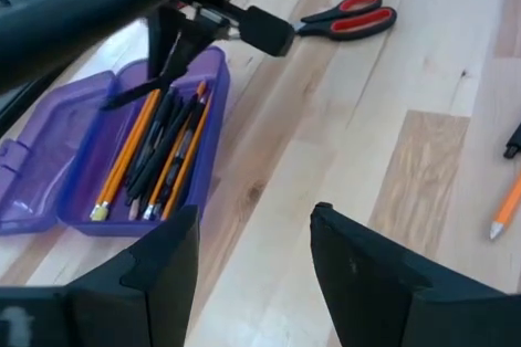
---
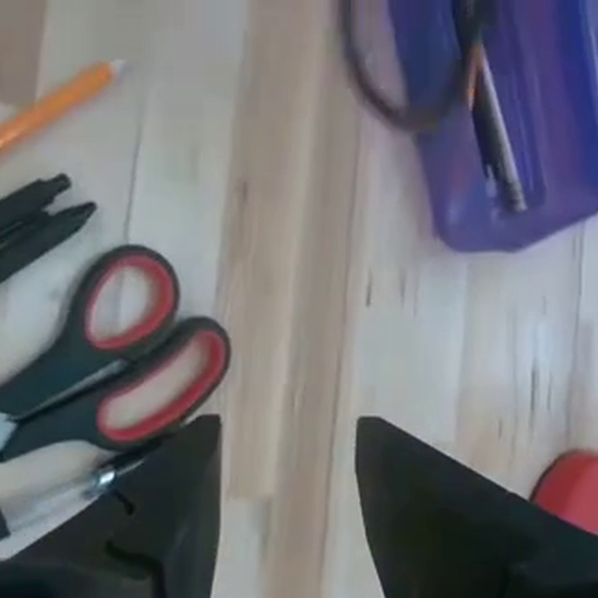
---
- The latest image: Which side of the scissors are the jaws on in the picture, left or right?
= right
